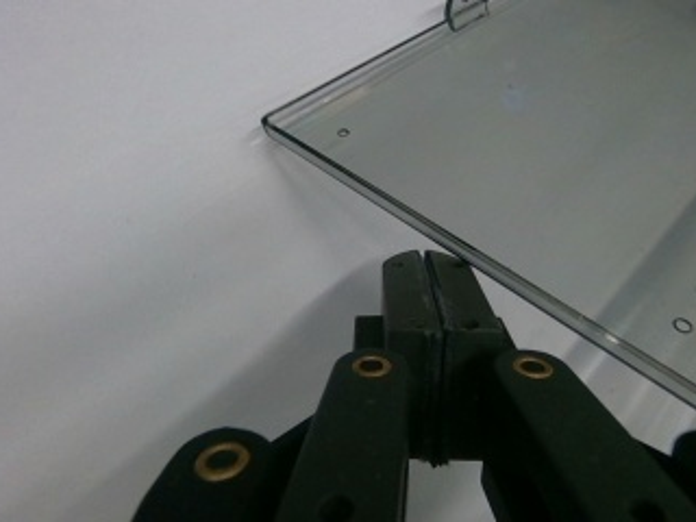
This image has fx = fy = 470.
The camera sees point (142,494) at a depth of 0.095m.
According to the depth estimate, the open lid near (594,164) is 0.145m from the camera.
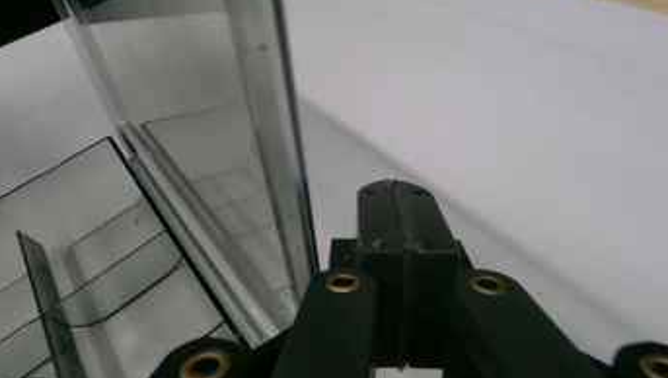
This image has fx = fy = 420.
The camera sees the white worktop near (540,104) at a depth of 0.236m.
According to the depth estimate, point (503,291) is 0.067m from the camera.
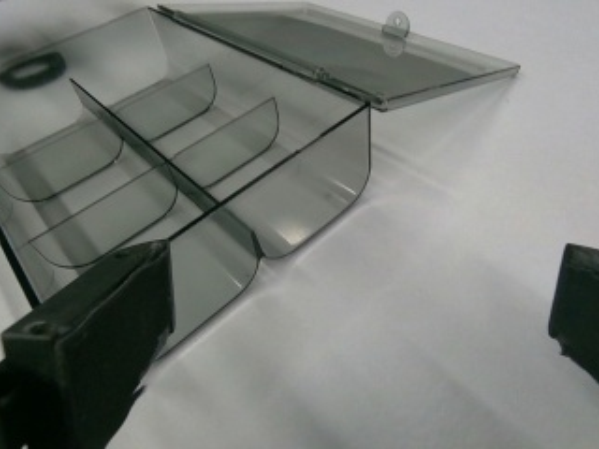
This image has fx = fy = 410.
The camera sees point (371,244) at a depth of 0.163m.
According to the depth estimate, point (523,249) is 0.149m from the camera.
